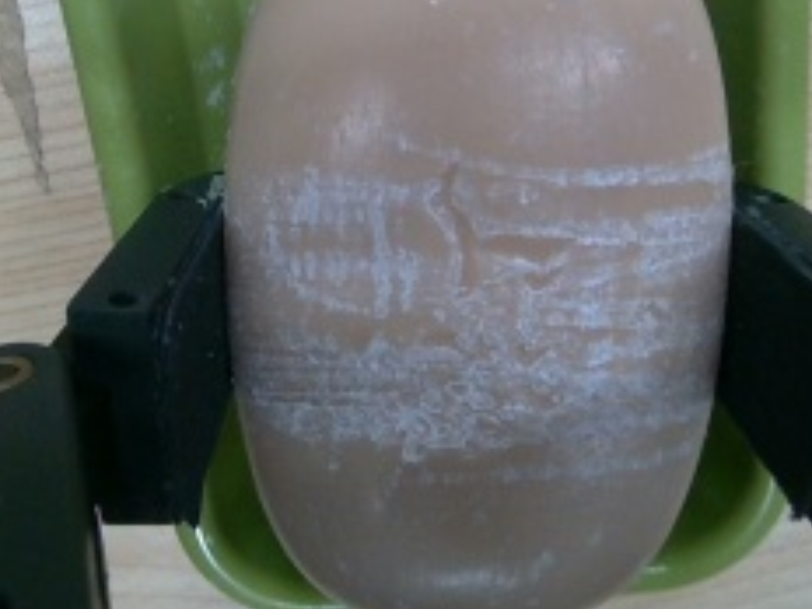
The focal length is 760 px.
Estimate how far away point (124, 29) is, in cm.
9.7
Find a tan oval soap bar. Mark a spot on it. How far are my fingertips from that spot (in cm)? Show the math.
Where the fingertips would meet: pixel (456, 231), depth ≈ 11.2 cm
Tan oval soap bar: pixel (477, 211), depth ≈ 6.7 cm
Ahead = object depth − fingertip depth = 6.7 − 11.2 = -4.5 cm
Right of the fingertips ≈ -0.2 cm
Down from the fingertips ≈ -0.2 cm
Distance = √(ahead² + right² + down²) = √((-4.5)² + (-0.2)² + (-0.2)²) = 4.5 cm
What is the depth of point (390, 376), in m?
0.072
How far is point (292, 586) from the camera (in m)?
0.115
